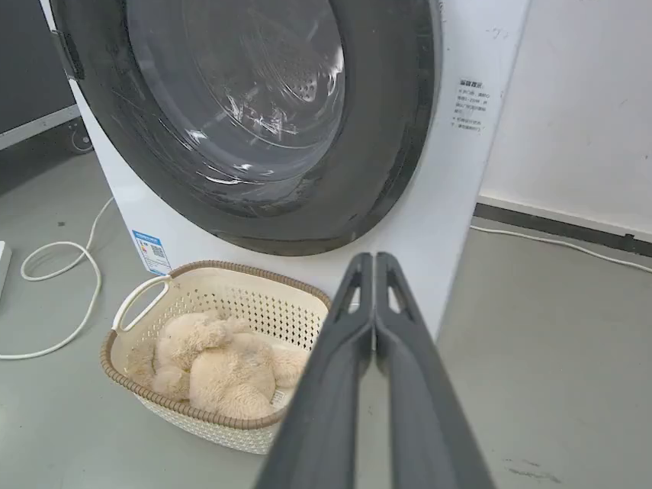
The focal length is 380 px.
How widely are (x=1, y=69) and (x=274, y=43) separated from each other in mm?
977

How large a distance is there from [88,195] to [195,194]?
766mm

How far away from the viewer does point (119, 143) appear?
0.55 metres

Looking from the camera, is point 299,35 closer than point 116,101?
Yes

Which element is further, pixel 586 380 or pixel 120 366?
pixel 586 380

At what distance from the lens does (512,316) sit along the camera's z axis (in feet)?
2.44

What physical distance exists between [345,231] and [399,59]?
20.0 cm

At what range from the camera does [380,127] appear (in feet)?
1.18

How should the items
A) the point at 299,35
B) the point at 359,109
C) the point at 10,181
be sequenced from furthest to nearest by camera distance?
the point at 10,181 > the point at 299,35 > the point at 359,109

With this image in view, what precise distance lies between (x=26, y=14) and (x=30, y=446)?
1.06 m

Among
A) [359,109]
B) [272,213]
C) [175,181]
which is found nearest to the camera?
[359,109]

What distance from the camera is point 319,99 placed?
0.46 m

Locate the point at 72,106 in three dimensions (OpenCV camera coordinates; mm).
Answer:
(-781, -427, 1204)

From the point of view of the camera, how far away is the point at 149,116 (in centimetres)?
53.2

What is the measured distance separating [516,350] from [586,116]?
518mm

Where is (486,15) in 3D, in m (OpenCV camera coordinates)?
(0.134, -0.193, 0.297)

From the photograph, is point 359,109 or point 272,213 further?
point 272,213

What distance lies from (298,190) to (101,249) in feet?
2.26

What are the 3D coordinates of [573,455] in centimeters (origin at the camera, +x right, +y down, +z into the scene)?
(37.9, 32.6, 52.9)

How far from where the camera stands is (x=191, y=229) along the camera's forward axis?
660 mm

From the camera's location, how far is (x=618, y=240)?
2.777 ft

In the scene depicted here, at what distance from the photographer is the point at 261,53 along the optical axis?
46.3cm

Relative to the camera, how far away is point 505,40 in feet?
0.99
